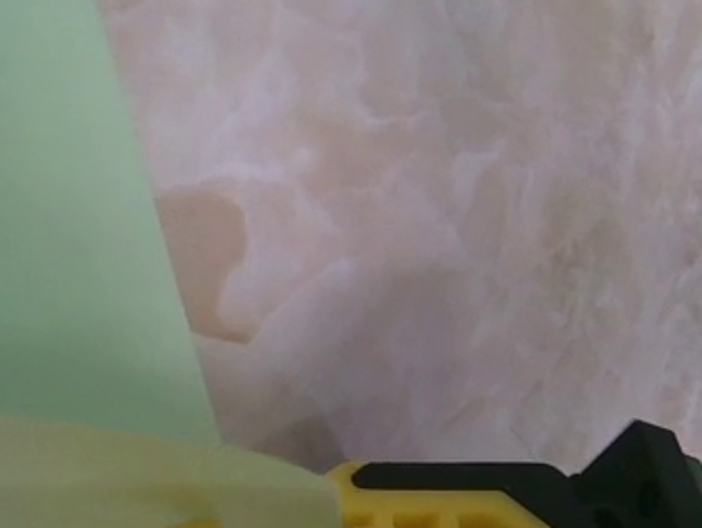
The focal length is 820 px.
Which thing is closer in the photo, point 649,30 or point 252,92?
point 252,92

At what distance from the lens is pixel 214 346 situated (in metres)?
0.139

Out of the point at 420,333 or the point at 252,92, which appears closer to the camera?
the point at 252,92

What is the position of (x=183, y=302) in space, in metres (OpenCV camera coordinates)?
(-0.027, 0.006, 0.132)

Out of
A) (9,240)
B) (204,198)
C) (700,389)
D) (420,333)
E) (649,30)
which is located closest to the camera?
(9,240)

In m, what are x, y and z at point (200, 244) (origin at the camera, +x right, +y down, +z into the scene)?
(-0.025, -0.003, 0.133)

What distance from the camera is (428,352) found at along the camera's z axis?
19.7 centimetres

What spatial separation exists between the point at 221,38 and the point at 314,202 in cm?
3.8

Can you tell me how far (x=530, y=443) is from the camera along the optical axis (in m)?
0.253

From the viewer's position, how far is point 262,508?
0.100 m

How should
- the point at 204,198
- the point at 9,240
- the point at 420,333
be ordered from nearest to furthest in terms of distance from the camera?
1. the point at 9,240
2. the point at 204,198
3. the point at 420,333

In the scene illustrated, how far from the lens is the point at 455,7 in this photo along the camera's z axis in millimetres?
186

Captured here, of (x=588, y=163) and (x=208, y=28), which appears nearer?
(x=208, y=28)

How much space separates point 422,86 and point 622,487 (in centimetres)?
9.0

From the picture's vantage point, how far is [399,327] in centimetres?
18.5

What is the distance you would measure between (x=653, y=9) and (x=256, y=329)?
207 millimetres

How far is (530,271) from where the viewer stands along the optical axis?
9.28 inches

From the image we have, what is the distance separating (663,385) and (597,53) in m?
0.166

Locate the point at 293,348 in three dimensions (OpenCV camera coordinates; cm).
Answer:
(-1.1, 1.6, 15.6)

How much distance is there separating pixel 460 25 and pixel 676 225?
0.189 m

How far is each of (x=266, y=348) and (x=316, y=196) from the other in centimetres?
3.0

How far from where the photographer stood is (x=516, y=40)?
8.27 inches

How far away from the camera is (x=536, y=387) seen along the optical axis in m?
0.251
